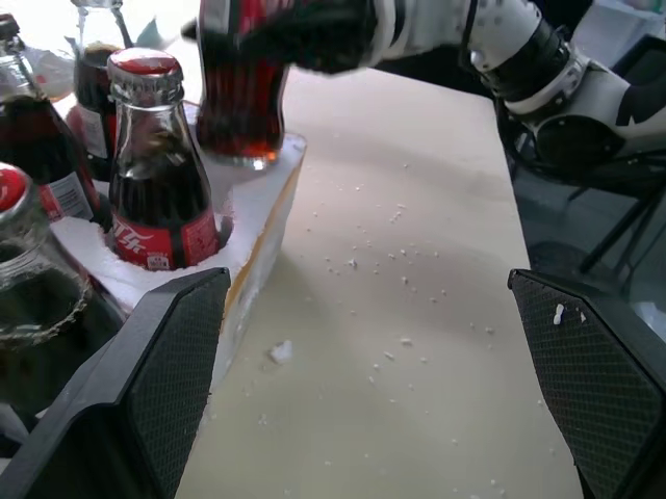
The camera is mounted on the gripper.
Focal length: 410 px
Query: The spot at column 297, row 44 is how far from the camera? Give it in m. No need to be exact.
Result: 0.23 metres.
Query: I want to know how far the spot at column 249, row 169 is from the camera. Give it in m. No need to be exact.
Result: 0.27 metres.
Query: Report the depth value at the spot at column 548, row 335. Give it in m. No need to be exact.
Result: 0.08 metres.
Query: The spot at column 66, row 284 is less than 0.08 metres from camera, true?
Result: No.
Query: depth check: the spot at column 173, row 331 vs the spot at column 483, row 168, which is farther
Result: The spot at column 483, row 168.
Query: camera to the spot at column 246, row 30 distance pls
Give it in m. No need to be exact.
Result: 0.22 metres.
